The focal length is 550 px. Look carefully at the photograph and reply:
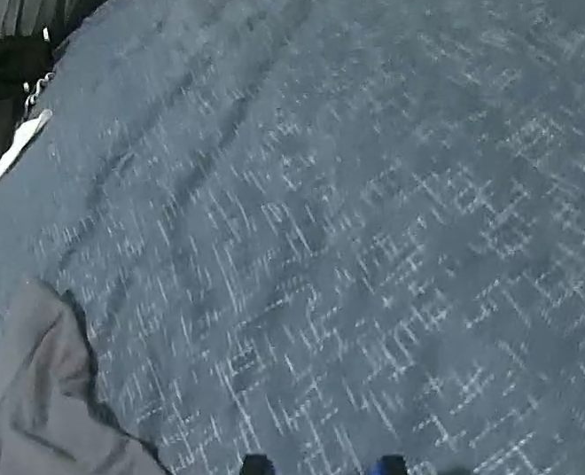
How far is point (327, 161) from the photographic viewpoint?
0.823ft

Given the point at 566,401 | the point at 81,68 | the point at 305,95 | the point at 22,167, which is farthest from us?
the point at 81,68

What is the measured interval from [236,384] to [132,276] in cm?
10.4

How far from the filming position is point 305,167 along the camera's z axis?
257 mm

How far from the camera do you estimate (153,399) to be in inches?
8.24

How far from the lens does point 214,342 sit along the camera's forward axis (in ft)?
0.693

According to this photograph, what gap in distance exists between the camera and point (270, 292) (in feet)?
0.704

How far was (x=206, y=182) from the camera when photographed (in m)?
0.290

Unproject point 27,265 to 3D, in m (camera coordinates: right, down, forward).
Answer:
(-0.178, 0.013, 0.338)

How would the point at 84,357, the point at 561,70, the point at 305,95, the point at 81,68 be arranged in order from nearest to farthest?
the point at 561,70 → the point at 84,357 → the point at 305,95 → the point at 81,68

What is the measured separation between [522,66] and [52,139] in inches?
16.63

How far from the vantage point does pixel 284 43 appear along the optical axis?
36.0cm

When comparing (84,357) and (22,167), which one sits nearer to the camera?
(84,357)

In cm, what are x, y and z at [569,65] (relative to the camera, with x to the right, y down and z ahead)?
(11.7, -8.0, 20.8)

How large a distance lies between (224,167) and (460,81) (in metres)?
0.129

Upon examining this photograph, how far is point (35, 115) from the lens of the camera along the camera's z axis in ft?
1.956

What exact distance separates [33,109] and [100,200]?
0.376 meters

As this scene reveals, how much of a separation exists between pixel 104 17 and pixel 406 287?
0.731m

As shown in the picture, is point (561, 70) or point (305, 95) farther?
point (305, 95)

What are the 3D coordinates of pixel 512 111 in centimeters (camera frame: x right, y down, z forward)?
(8.9, -5.5, 20.9)

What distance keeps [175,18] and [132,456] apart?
0.456m

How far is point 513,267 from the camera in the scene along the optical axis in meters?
0.164
